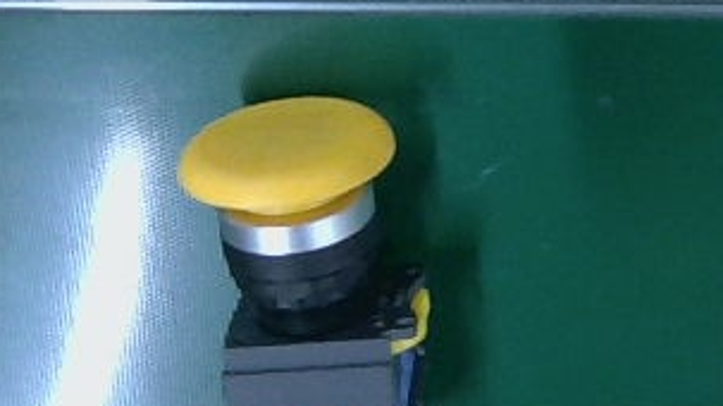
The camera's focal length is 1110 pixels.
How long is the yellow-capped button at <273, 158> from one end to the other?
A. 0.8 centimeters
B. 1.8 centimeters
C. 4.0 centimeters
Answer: C. 4.0 centimeters
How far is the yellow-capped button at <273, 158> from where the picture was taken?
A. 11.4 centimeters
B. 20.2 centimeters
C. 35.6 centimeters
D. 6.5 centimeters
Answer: B. 20.2 centimeters
